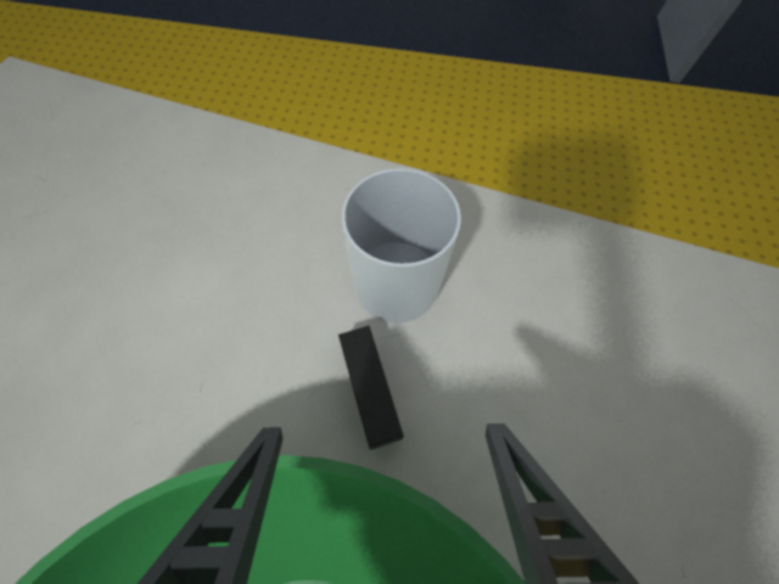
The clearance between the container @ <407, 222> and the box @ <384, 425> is 11mm.
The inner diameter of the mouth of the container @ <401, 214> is 47mm.
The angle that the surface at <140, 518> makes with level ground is 82°.
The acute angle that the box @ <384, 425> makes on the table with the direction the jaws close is 73°.
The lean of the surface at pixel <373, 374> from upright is 90°.
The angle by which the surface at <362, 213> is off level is 90°.
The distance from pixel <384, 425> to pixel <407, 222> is 103mm.
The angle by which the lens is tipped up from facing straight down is 25°.
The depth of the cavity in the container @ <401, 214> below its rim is 58mm.
